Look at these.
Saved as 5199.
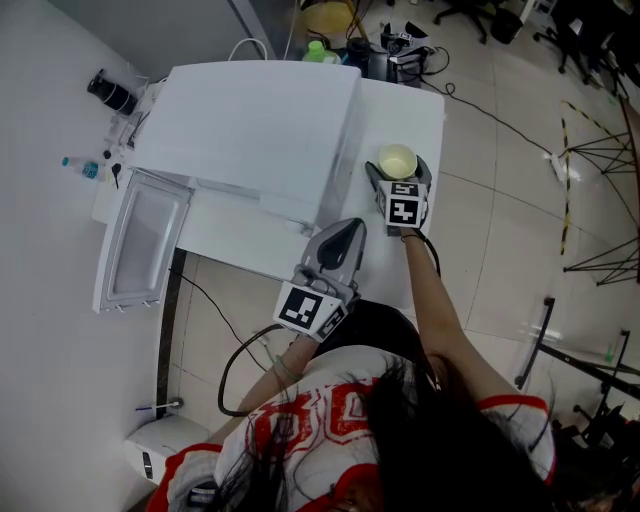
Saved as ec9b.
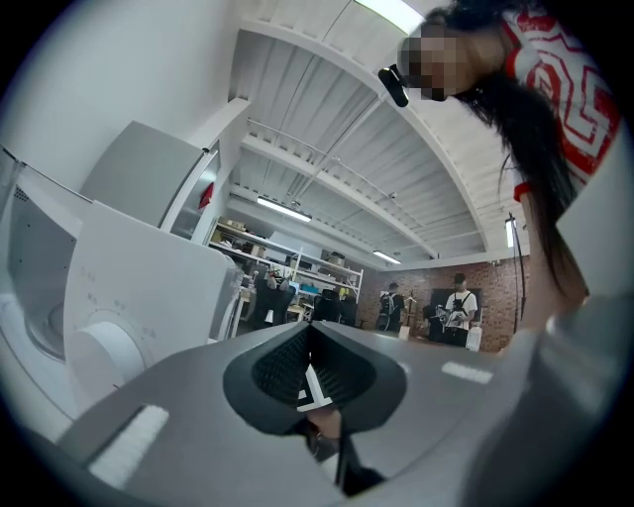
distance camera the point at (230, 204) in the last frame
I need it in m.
3.24 m

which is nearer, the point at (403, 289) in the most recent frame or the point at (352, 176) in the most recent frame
the point at (352, 176) in the most recent frame

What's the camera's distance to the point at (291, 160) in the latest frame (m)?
2.01 m

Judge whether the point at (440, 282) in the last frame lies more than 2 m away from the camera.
yes

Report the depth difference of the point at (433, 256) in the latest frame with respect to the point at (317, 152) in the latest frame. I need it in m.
1.61 m

